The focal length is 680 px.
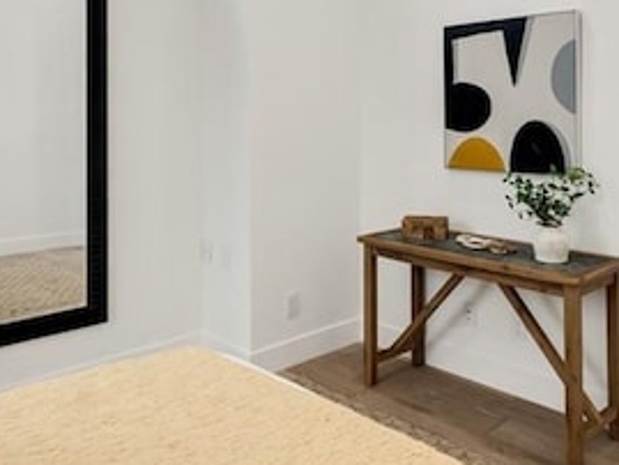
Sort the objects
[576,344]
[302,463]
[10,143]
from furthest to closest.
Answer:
[10,143] > [576,344] > [302,463]

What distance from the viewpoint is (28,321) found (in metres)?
3.38

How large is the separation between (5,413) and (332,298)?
7.84 feet

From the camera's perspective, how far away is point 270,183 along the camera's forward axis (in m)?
3.55

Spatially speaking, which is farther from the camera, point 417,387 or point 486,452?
point 417,387

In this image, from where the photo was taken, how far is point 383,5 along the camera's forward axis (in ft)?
11.8

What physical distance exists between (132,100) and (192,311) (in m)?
1.20

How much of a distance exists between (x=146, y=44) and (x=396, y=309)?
194 centimetres

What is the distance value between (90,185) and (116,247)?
1.16 feet

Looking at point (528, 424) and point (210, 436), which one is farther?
point (528, 424)

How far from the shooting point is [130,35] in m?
3.44

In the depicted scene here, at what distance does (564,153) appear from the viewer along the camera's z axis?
286cm

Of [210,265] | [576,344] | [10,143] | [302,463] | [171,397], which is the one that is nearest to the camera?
[302,463]

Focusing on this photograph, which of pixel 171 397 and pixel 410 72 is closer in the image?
pixel 171 397

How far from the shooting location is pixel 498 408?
3.13 m

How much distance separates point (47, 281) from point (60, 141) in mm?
664

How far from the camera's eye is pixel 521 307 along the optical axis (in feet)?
9.28

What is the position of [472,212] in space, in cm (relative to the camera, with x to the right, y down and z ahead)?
(82, -10, 334)

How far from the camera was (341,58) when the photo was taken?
373cm

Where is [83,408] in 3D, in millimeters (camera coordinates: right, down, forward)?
(-507, 391, 1697)

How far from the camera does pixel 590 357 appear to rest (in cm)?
292

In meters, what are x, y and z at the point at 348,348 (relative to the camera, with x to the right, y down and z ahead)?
(0.24, 0.64, 3.97)

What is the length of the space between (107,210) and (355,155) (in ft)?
4.47
